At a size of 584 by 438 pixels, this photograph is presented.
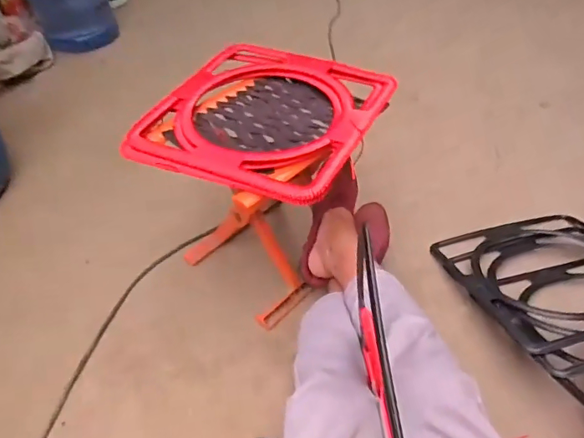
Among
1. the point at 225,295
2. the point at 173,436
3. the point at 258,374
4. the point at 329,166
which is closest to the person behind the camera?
the point at 329,166

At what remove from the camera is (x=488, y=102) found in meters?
1.33

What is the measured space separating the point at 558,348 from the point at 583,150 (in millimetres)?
620

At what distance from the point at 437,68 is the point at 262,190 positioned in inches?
40.89

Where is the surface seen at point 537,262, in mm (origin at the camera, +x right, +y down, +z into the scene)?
(502, 88, 972)

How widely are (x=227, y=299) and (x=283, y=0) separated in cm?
129.6

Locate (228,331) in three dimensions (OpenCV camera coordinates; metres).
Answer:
(-0.118, 0.209, 0.883)

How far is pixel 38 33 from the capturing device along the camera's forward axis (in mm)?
1585

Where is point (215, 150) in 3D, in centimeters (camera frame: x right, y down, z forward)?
(-11.2, -10.2, 70.1)

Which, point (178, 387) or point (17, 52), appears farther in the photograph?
point (17, 52)

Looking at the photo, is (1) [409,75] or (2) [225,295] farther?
(1) [409,75]

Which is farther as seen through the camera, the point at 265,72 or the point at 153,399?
the point at 265,72

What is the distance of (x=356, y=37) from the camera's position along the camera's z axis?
163.7 centimetres

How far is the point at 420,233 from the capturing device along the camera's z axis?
1.01 m

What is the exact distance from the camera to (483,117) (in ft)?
4.34

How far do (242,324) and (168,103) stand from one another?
0.42m

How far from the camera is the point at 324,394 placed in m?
0.46

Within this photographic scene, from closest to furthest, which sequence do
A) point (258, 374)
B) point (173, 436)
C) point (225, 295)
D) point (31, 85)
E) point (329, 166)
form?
point (329, 166) → point (173, 436) → point (258, 374) → point (225, 295) → point (31, 85)

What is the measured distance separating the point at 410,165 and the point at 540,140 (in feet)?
1.14

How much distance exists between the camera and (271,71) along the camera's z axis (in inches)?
34.42

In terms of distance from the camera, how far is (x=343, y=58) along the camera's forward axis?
64.74 inches

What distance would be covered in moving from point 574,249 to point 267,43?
127.3 centimetres

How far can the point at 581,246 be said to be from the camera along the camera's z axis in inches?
36.90
